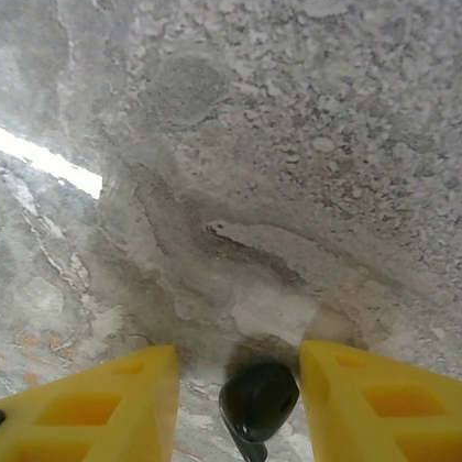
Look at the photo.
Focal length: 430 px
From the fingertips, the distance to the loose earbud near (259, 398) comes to 0.8 cm.
